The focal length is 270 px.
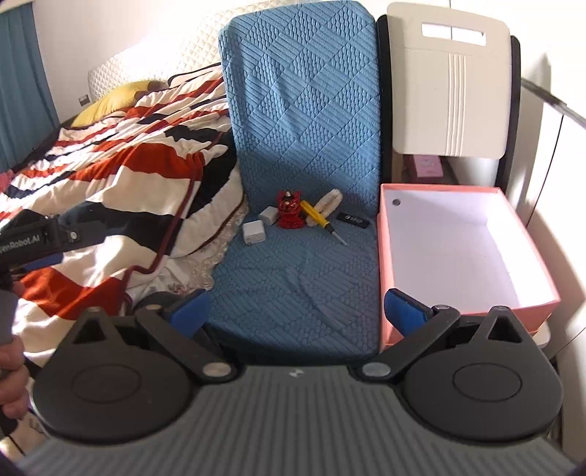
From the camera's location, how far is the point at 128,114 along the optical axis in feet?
3.63

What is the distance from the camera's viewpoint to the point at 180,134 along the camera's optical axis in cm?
70.7

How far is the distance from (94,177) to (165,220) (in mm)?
278

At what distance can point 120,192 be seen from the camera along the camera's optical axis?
0.50 m

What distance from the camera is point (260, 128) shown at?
61.7cm

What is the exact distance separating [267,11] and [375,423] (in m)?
0.66

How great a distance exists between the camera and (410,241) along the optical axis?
58.8cm

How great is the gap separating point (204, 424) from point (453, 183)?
1607 mm

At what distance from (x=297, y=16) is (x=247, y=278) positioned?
58.3 centimetres

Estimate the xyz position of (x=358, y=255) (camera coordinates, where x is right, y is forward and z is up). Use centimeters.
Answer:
(14.1, 58.4, -7.0)

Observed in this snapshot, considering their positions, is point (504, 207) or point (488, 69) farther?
point (504, 207)

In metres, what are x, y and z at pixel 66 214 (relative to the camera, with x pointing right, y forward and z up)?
(-0.502, 0.432, 0.020)

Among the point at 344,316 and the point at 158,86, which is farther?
the point at 158,86

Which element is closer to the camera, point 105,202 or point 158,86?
point 105,202

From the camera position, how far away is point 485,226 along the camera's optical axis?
22.67 inches

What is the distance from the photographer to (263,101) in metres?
0.58

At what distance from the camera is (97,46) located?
141.1 centimetres

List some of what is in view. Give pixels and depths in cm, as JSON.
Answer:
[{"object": "cream brush", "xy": [329, 201], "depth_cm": 66.0}, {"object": "small black stick", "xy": [353, 220], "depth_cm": 66.5}, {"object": "blue chair seat", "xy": [297, 285], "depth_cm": 54.1}, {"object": "yellow screwdriver", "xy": [318, 219], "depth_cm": 65.3}, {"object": "pink box", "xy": [465, 263], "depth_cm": 50.6}, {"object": "red figurine", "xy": [290, 208], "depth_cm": 65.6}]
